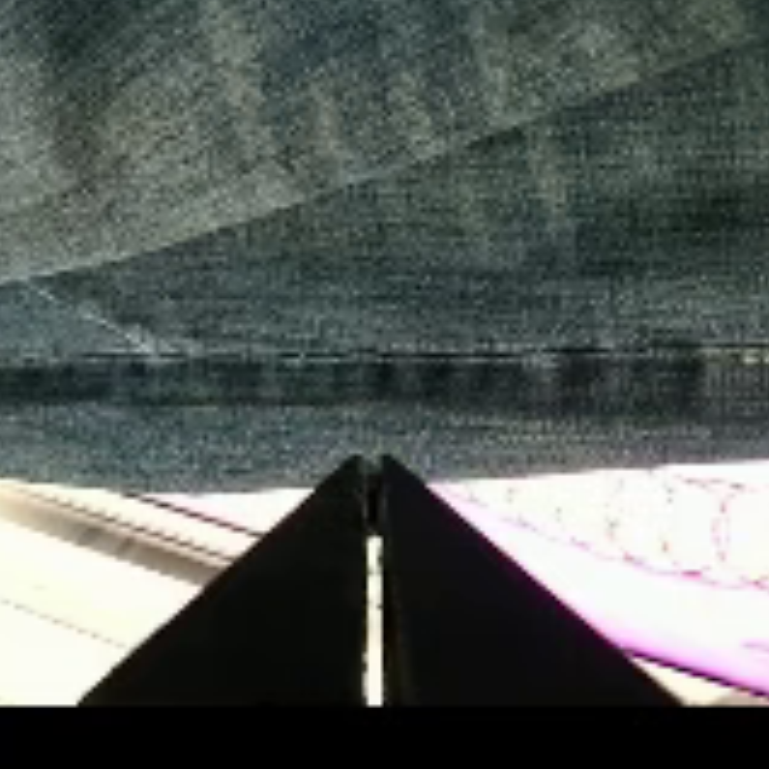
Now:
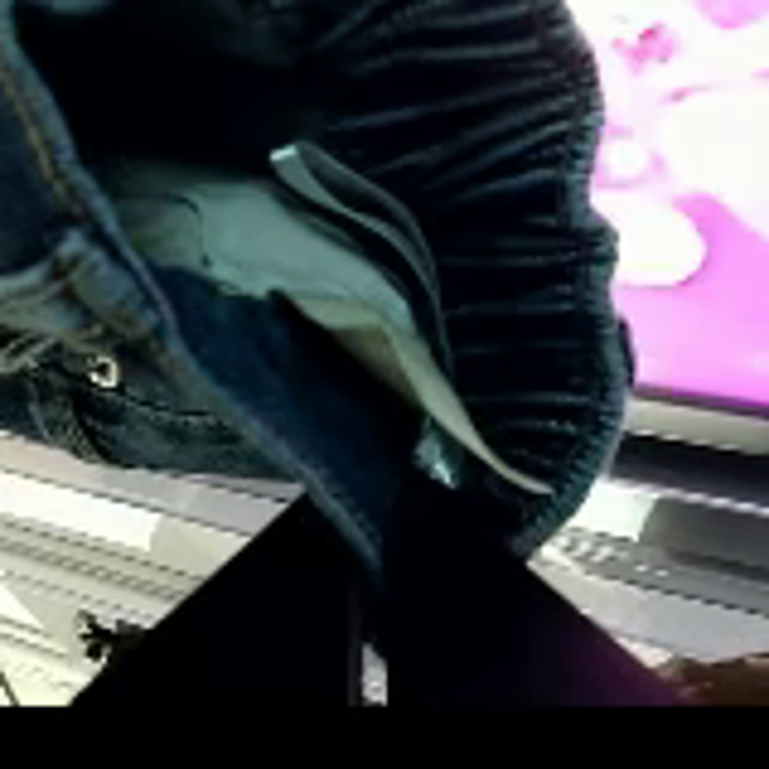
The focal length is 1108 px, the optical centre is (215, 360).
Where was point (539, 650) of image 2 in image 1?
on the gripper
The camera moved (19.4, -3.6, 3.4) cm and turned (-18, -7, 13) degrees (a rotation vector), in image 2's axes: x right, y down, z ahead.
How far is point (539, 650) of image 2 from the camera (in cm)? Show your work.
Match in image 1: it moves with the camera, so can't triangulate
Estimated depth ≈ 10.6 cm
